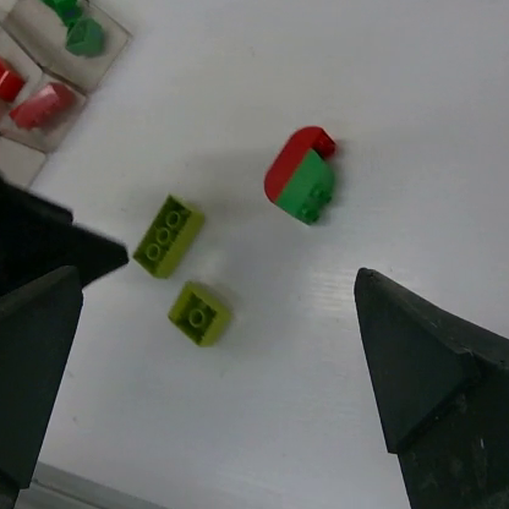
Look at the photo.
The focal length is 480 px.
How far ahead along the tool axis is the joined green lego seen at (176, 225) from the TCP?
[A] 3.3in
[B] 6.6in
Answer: B
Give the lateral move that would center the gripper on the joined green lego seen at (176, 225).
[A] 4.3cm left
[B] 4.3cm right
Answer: A
